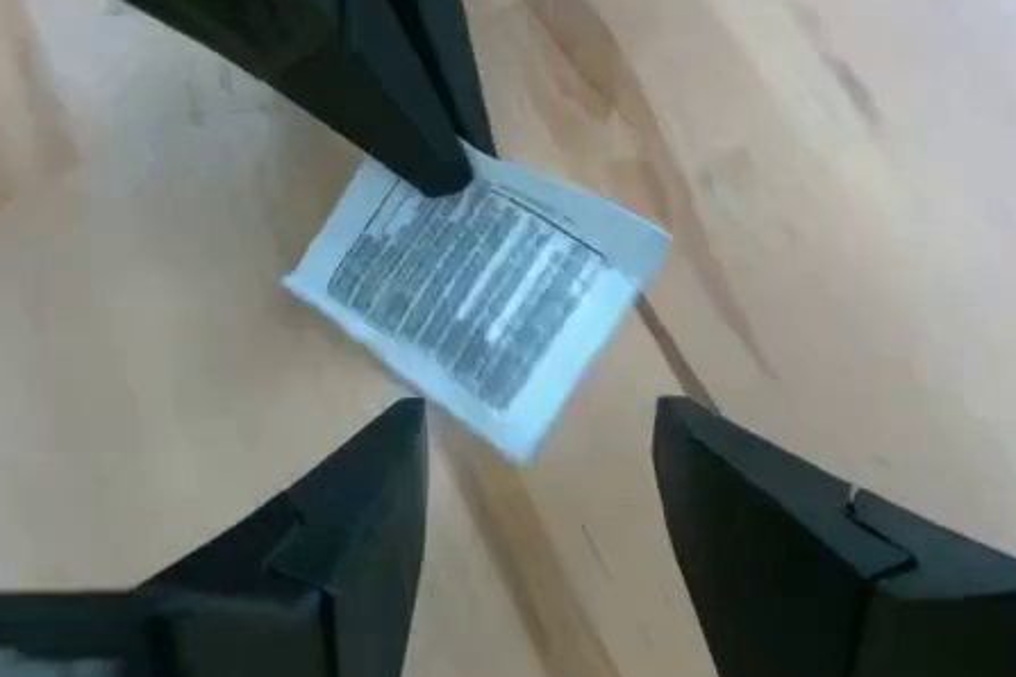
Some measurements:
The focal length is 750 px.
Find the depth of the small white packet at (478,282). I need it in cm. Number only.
13.8
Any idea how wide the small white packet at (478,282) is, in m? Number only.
0.058
